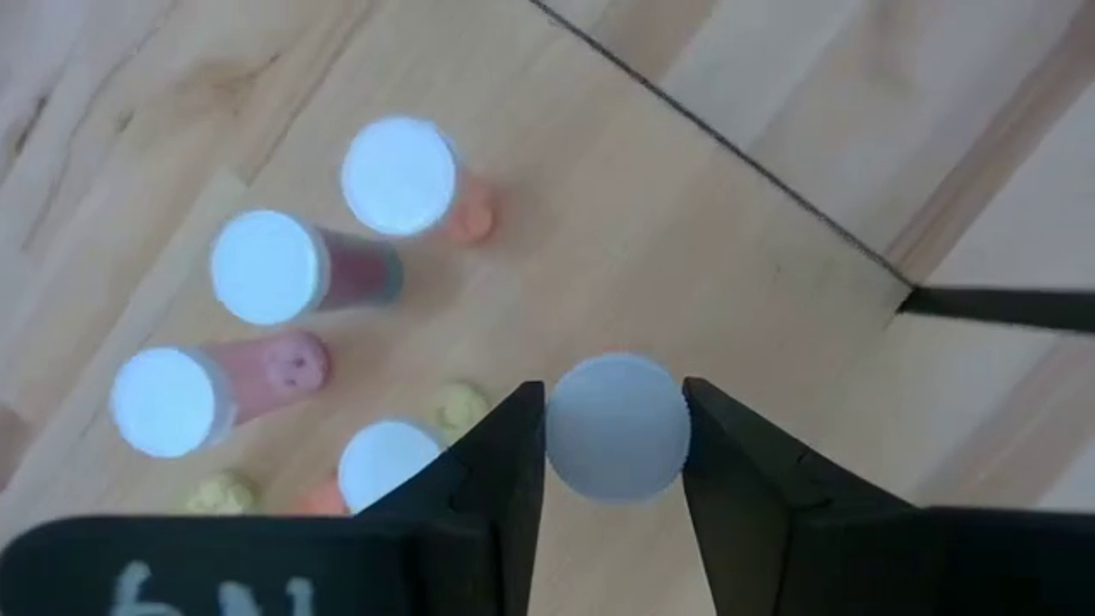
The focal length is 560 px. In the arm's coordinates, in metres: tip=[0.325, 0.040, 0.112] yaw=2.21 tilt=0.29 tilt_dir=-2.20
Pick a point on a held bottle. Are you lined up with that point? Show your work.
Held bottle: pixel (618, 426)
Going straight down, the gripper lands at: (604, 404)
Gap right in the image: about 0.003 m
Gap up in the image: about 0.000 m
Image right, in the arm's axes = (cos(yaw), sin(yaw)) = (cos(2.21), sin(2.21)) = (-0.597, 0.803)
Image up, in the arm's axes = (-sin(yaw), cos(yaw)) = (-0.803, -0.597)
Move = gap right * image right + gap up * image up = 0.003 * (-0.597, 0.803) + 0.000 * (-0.803, -0.597) = (-0.002, 0.002) m
New position = tip + move = (0.325, 0.040) + (-0.002, 0.002) = (0.323, 0.042) m
Length of the move = sqrt((-0.002)^2 + 0.002^2) = 0.003 m
Lined up (within 0.02 m)? 0.003 < 0.02, so yes
